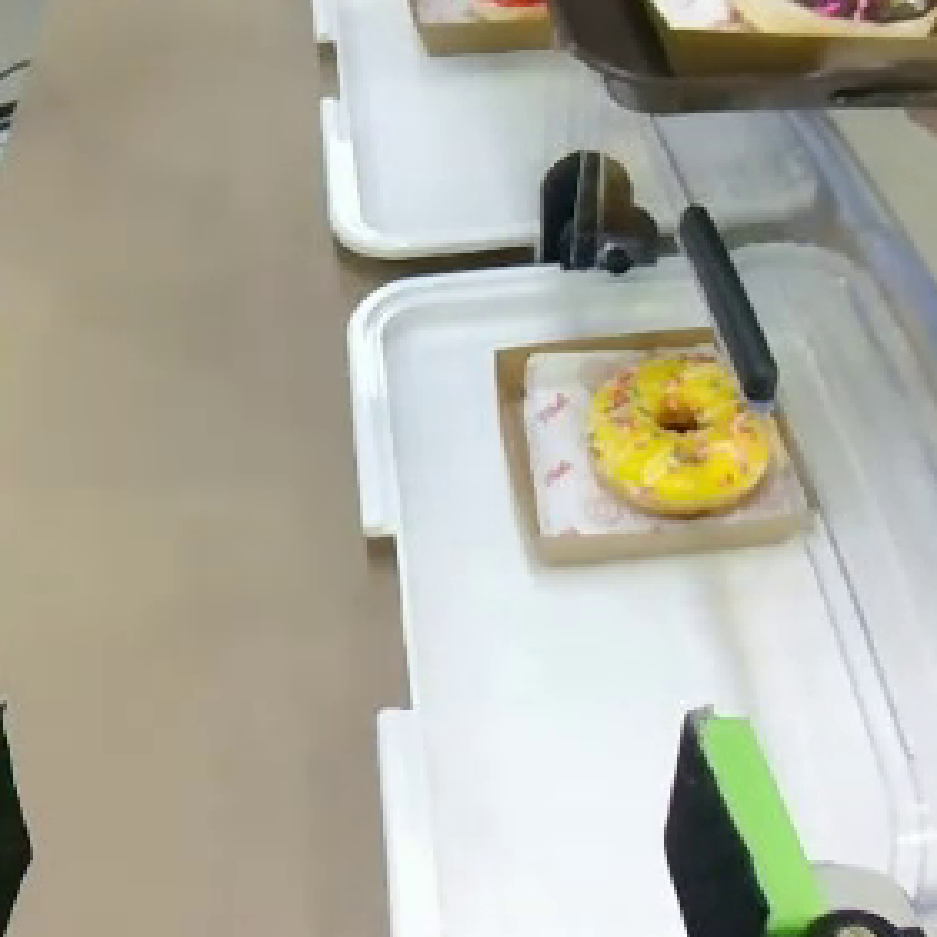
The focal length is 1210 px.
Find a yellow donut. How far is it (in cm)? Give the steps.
Location: (675, 438)
Opposite edges: (588, 436), (765, 436)
Size in the image = 765 - 588 = 177 px
Actual size: about 9.0 cm
Distance from the camera = focal length * actual size / size in the image = 1210 * 9.0 / 177 = 61.5 cm
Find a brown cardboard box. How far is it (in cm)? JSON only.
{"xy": [741, 528], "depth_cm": 55.0}
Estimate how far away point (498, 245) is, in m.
0.714
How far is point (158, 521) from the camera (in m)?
0.625
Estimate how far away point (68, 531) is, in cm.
62.8
